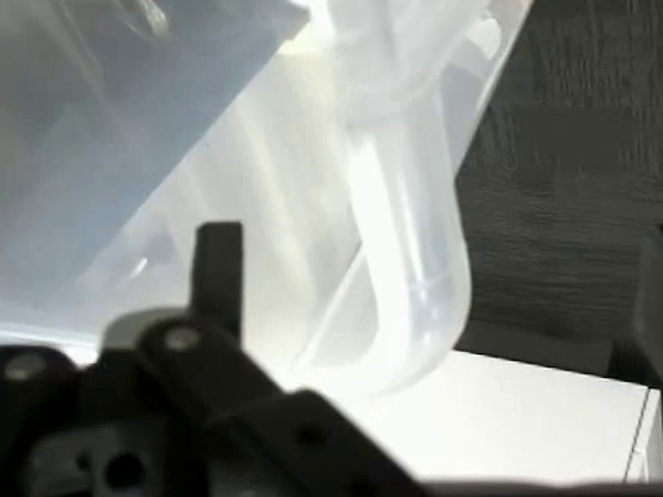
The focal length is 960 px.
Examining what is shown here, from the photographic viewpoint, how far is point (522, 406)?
1858mm

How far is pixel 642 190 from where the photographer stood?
163.5 cm

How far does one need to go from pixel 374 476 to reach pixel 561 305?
1.829 meters

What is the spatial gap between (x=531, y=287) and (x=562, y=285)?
0.062 m

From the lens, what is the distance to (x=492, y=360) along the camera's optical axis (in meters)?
1.968

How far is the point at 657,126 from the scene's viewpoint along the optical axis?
154.4 centimetres

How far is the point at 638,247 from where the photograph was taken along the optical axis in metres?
1.712

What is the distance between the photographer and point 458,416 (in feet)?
6.133

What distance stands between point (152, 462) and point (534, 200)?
166.5 centimetres

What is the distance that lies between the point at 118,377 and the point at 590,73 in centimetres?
150.5

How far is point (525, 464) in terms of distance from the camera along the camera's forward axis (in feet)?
5.775

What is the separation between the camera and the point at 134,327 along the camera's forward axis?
129 mm

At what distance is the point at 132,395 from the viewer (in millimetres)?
117

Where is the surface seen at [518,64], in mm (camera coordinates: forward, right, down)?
(1570, 304, -301)

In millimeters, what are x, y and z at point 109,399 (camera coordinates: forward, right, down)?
(117, -27, 18)

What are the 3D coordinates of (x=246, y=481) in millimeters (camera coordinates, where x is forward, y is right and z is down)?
(95, -8, 23)
